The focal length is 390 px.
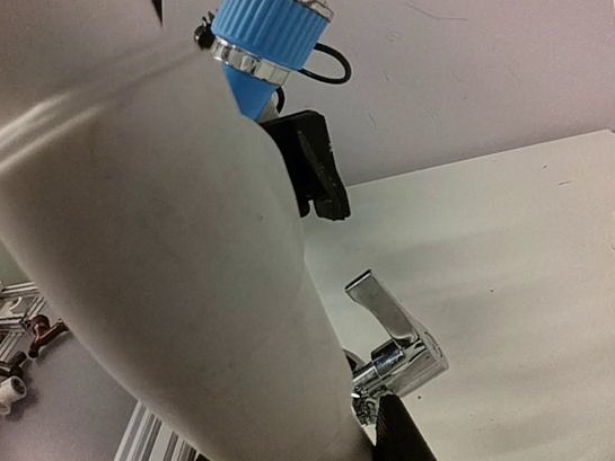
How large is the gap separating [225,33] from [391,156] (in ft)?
1.833

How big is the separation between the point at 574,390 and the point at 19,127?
393 mm

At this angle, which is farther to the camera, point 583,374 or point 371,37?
point 371,37

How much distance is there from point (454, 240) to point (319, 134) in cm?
34.6

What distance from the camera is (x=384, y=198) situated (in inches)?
25.95

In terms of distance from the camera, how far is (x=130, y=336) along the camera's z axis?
0.051 meters

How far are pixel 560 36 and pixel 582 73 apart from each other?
91 millimetres

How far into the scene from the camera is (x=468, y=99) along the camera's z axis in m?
0.638

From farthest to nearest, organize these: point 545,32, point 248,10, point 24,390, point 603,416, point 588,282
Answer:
1. point 545,32
2. point 24,390
3. point 588,282
4. point 603,416
5. point 248,10

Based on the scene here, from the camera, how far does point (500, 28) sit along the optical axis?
0.559 meters

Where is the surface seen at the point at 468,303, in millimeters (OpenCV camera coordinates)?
(180, 83, 406)

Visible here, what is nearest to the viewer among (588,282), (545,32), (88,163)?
(88,163)

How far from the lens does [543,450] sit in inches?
9.51

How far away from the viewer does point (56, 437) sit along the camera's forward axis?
0.396 m

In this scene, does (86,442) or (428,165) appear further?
(428,165)

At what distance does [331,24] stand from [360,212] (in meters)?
0.325

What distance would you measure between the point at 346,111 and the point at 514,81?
0.320m

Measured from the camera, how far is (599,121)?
0.620m

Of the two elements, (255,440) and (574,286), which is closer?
(255,440)

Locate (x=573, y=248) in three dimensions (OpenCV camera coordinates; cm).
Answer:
(33.3, 2.5, 40.9)

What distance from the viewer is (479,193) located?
578 mm

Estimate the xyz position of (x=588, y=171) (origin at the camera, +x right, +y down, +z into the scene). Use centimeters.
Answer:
(46.4, -9.3, 52.2)

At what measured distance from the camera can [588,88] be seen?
0.589m
